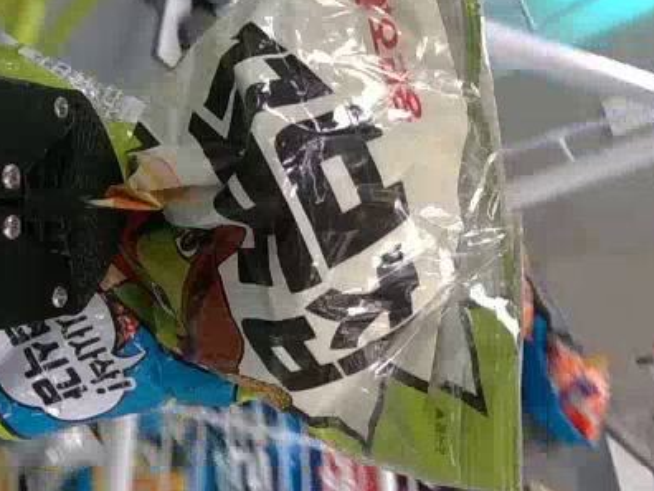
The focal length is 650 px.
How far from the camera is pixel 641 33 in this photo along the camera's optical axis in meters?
1.722

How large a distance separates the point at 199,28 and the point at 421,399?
7.250 ft

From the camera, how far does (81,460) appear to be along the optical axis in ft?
1.519

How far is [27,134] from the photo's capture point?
137mm

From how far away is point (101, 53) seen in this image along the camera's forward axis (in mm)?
1763

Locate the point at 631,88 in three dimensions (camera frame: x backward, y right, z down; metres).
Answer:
(-0.398, 0.192, -0.099)

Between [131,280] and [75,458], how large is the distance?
33.5 cm

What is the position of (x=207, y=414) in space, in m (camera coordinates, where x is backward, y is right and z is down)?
(-0.459, -0.082, 0.115)

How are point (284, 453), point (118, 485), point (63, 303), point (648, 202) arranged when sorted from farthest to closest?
1. point (648, 202)
2. point (284, 453)
3. point (118, 485)
4. point (63, 303)

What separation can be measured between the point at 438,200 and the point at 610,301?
1.788m

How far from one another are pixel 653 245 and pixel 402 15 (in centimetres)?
166.0

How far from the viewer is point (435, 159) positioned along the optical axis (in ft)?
0.516

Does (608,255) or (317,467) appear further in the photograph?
(608,255)

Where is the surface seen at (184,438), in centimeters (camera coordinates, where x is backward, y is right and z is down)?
(-45.5, -9.7, 13.1)

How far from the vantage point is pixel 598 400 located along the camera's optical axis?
1482mm

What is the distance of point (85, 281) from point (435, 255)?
8.3cm

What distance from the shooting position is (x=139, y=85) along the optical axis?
1.849 m

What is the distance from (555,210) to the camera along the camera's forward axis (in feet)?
5.511

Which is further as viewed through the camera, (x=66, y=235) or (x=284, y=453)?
(x=284, y=453)

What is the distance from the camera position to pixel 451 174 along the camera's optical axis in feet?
0.523

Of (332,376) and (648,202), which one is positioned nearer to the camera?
(332,376)

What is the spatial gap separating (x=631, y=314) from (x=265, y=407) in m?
1.635

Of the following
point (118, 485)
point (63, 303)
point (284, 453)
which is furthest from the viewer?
point (284, 453)
